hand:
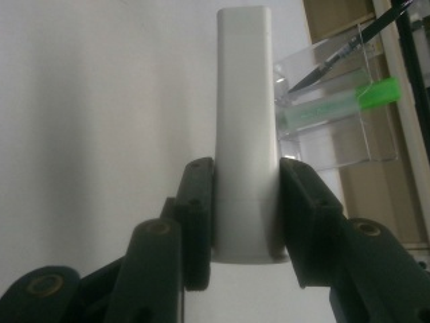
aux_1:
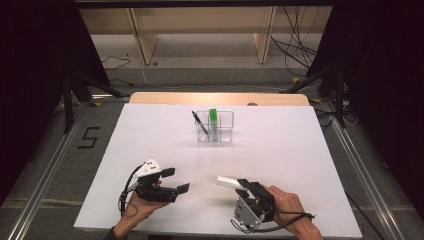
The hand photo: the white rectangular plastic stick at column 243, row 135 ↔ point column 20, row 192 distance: 9.6 centimetres.
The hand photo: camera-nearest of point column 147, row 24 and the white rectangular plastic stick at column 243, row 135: The white rectangular plastic stick at column 243, row 135.
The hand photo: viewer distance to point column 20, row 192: 11.9 centimetres.
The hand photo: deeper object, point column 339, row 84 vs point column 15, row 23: Point column 339, row 84.
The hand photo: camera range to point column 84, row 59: 15.4 centimetres.
